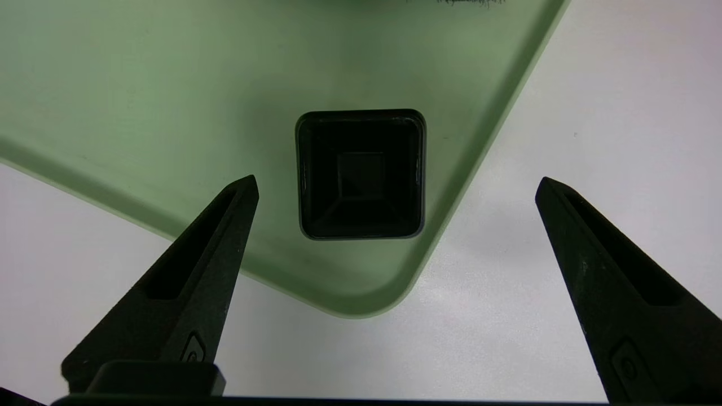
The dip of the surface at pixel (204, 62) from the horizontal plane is 1°.
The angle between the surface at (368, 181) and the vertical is 89°.
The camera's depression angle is 80°.
